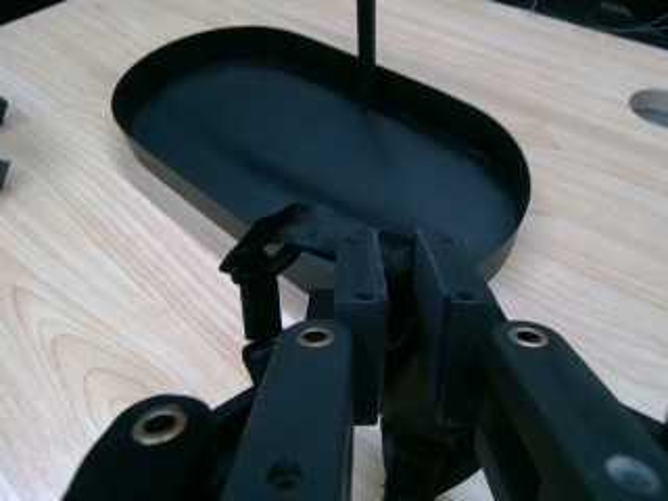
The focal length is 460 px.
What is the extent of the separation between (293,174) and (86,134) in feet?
0.54

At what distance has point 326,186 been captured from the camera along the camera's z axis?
0.28 m

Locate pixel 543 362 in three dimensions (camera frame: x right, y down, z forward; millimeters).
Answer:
(30, 16, 63)

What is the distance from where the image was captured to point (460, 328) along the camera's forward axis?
77 mm

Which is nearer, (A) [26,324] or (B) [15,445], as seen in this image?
(B) [15,445]

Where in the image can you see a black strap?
(276, 245)

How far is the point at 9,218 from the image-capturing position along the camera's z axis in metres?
0.29

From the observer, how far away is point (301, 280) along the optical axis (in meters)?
0.23

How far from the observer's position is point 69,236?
0.28 meters

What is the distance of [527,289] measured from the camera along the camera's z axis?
0.23 meters

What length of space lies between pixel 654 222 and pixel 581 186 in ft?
0.15

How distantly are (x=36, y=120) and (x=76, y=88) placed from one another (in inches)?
1.74

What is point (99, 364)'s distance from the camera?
222mm

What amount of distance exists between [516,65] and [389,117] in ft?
0.42

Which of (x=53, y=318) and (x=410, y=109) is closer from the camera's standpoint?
(x=53, y=318)

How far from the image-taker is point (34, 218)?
289 millimetres

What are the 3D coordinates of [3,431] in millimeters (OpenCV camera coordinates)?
(-144, 79, 205)

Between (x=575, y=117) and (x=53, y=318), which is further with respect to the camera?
(x=575, y=117)
